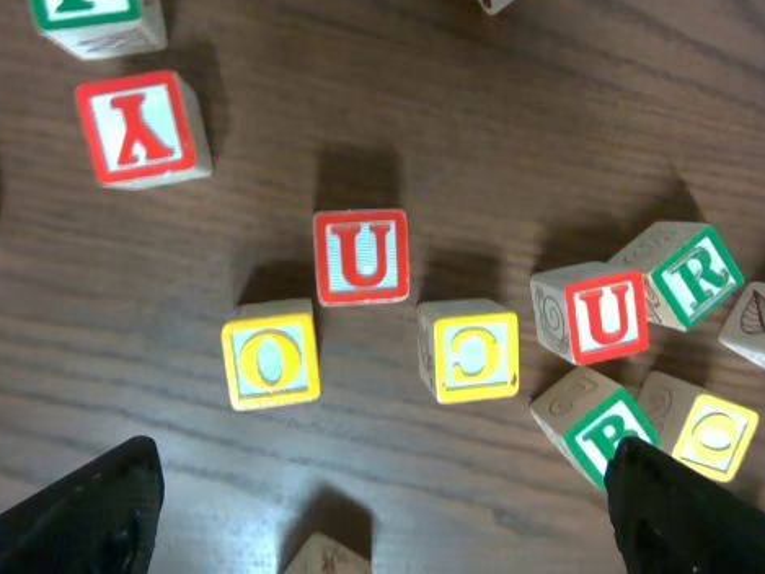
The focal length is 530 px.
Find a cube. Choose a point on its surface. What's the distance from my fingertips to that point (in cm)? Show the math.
Where the fingertips would meet: pixel (375, 468), depth ≈ 9.5 cm
Cube: pixel (139, 110), depth ≈ 15.9 cm
Ahead = object depth − fingertip depth = 15.9 − 9.5 = 6.4 cm
Right of the fingertips ≈ -7.2 cm
Down from the fingertips ≈ -8.5 cm
Distance = √(ahead² + right² + down²) = √(6.4² + (-7.2)² + (-8.5)²) = 12.8 cm
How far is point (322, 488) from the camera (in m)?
0.215
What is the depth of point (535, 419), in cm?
22.4
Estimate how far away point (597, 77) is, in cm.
21.0
